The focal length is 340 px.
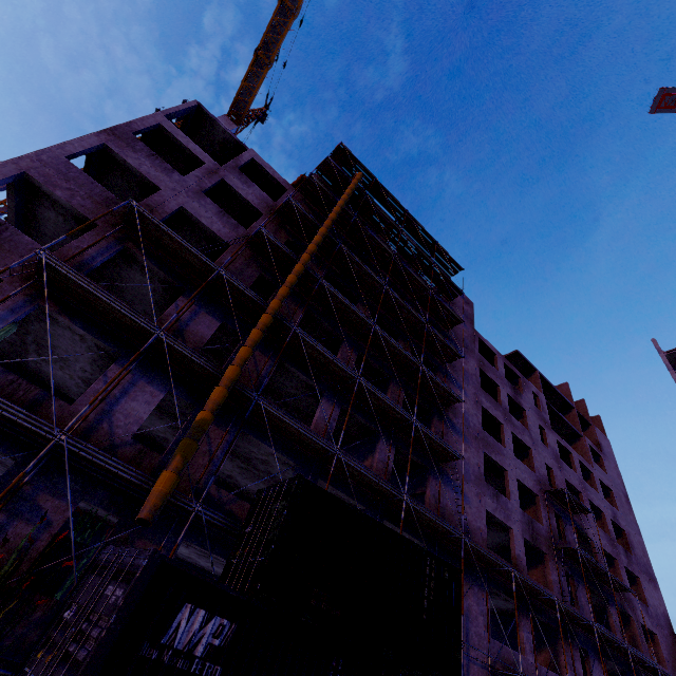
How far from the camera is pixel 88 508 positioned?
14172mm

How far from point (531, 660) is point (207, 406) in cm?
2171

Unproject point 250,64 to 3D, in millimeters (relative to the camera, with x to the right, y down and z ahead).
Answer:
(-9926, -31101, 38500)

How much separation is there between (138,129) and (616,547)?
47539mm

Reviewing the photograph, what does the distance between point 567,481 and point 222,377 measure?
33057 millimetres

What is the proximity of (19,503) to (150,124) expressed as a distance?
18.0 meters

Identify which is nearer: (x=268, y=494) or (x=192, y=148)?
(x=268, y=494)

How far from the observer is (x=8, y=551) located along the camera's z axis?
8.29 meters

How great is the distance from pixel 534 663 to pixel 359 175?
31491 mm

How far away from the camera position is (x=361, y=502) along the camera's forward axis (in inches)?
607

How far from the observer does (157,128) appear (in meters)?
18.9

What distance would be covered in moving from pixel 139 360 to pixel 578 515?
114ft

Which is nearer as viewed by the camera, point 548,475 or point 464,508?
point 464,508

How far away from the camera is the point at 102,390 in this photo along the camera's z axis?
9508mm

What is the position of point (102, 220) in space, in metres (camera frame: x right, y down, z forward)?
(-9.52, -4.77, 13.69)

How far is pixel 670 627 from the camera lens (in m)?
29.8

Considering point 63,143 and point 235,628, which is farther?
point 63,143

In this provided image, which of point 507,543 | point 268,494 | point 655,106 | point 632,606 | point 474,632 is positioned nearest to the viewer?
point 268,494

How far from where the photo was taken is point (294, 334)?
1566 cm

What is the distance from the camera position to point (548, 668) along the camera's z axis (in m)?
17.9

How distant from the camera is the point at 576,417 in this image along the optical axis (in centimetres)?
4019

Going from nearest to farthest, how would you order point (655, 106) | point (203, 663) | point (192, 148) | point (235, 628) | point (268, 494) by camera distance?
point (203, 663) < point (235, 628) < point (268, 494) < point (192, 148) < point (655, 106)

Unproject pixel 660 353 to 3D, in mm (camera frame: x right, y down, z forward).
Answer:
(56386, 2676, 59062)
